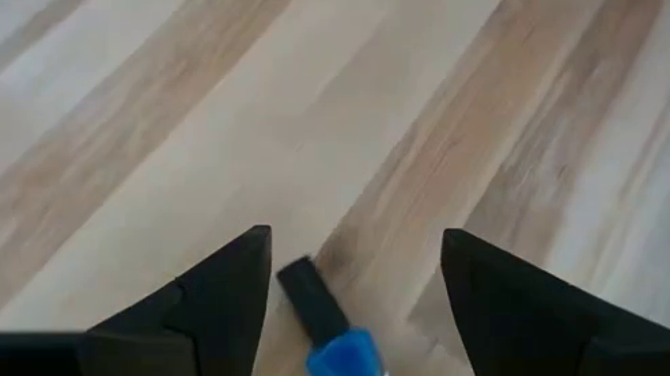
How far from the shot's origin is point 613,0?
260mm

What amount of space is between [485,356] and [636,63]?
0.231m

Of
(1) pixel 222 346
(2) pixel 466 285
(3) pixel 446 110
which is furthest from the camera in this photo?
(3) pixel 446 110

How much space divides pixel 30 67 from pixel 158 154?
0.297ft

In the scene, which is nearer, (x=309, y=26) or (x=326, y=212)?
(x=326, y=212)

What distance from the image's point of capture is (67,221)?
19.0cm

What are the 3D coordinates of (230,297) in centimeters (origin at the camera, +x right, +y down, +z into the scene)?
(-1.7, 1.8, 7.3)

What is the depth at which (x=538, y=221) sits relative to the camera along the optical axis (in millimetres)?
205

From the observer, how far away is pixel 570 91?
0.233 m

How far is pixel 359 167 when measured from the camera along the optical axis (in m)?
0.210

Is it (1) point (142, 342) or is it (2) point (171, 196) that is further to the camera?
(2) point (171, 196)

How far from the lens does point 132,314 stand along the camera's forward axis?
6.3cm

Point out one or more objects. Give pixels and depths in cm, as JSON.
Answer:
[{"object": "blue nail polish bottle", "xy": [336, 345], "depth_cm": 16.4}]

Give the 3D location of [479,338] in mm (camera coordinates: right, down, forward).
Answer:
(28, 30, 89)

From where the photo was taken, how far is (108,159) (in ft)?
0.665

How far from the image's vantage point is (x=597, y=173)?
217 millimetres

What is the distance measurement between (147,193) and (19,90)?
0.093 meters

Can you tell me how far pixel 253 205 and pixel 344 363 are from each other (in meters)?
0.078
